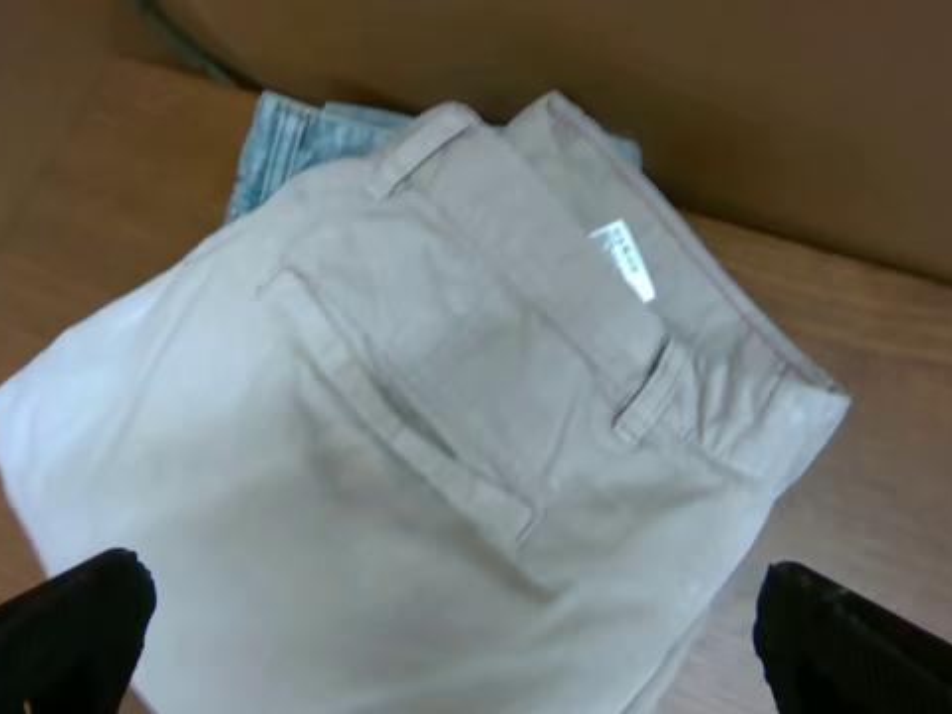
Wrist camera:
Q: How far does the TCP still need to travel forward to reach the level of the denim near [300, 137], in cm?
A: ~24.4 centimetres
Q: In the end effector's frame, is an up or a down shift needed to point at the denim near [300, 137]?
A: up
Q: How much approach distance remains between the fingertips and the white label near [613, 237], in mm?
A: ~206 millimetres
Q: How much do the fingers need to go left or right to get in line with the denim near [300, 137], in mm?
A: left by 72 millimetres
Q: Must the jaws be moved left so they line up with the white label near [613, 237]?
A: no
